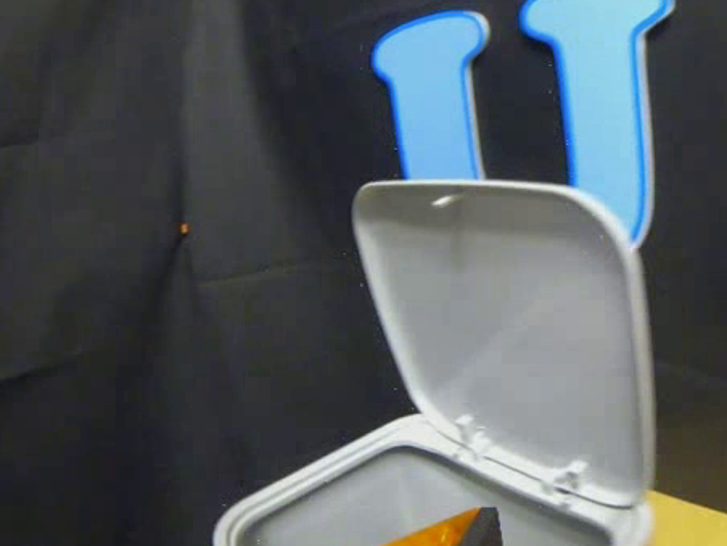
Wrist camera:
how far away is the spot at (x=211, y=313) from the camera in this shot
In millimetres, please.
813

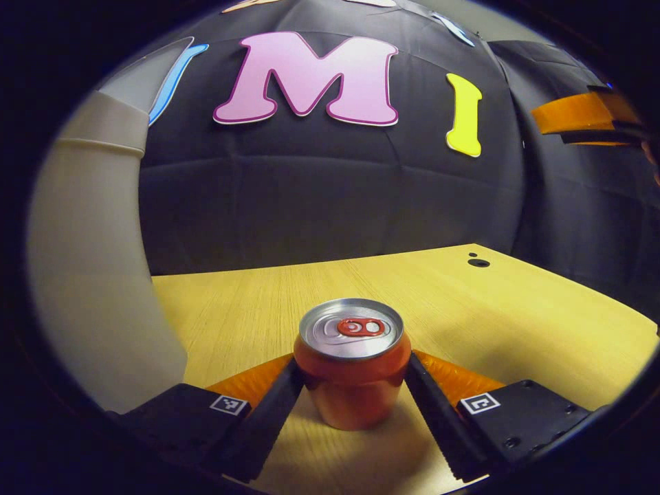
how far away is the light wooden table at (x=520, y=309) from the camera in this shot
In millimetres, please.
254

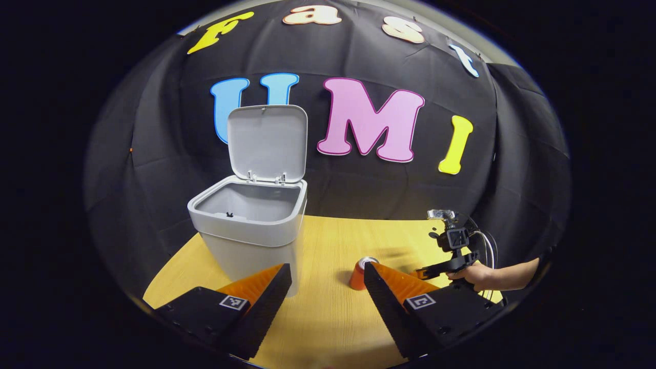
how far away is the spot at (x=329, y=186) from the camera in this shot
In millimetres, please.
641

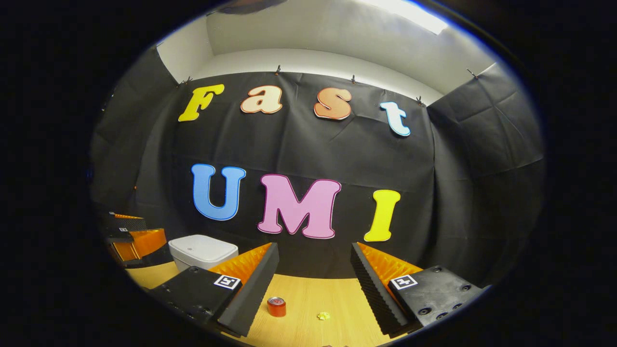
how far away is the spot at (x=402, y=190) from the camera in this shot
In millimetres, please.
691

